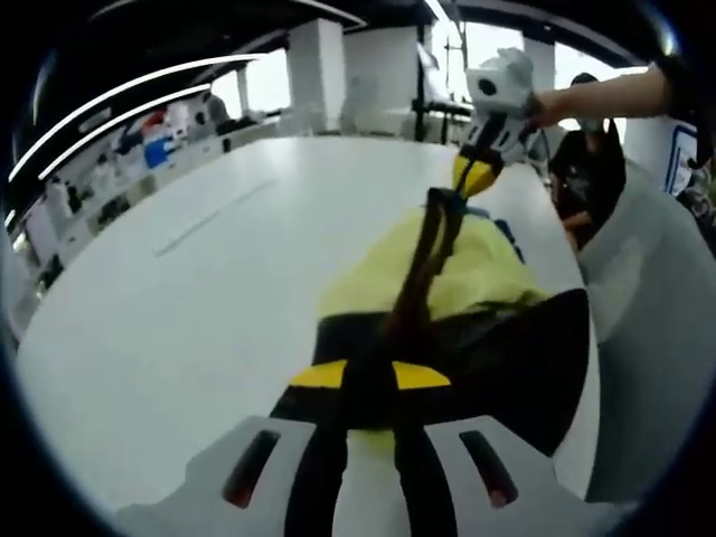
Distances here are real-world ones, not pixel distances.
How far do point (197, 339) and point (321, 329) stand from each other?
0.130 meters

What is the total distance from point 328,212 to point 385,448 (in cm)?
30.1

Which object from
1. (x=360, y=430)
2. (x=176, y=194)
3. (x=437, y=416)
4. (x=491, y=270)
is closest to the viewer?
(x=437, y=416)

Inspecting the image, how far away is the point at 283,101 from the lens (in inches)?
156.25

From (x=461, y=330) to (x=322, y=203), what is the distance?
29.9 cm

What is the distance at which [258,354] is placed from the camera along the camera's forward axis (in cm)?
16.7

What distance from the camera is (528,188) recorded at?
0.423 metres

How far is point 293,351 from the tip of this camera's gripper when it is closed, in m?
0.073

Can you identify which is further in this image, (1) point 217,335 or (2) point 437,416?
(1) point 217,335

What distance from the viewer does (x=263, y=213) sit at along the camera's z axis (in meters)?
0.351

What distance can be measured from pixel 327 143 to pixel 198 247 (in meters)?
0.611

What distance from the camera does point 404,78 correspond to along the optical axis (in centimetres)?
344.1

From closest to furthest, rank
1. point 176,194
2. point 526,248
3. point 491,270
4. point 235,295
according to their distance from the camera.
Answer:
point 491,270 → point 235,295 → point 526,248 → point 176,194

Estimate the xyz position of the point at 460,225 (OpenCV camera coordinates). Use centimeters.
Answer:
(8.6, -3.6, 20.6)

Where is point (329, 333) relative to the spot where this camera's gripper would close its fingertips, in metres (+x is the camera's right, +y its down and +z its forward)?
(-0.022, -0.005, 0.026)

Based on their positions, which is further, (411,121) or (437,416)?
(411,121)

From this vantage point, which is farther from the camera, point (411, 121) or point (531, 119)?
point (411, 121)

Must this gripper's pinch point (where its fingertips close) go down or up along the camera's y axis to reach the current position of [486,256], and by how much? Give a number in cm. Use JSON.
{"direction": "up", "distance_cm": 5.7}

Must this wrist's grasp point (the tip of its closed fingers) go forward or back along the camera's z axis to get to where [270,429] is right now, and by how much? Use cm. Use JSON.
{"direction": "back", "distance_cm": 6.7}

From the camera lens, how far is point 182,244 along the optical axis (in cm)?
29.9

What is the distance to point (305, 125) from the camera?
230.5 cm

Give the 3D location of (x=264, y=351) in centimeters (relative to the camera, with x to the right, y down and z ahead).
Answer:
(-8.2, 6.9, 16.8)

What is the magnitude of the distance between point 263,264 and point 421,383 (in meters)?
0.220

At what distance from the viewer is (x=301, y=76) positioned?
330.7 cm

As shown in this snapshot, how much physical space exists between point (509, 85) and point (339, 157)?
47.8cm

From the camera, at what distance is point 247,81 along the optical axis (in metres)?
3.814

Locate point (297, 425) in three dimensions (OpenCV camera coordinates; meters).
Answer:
(-0.022, 0.051, 0.061)
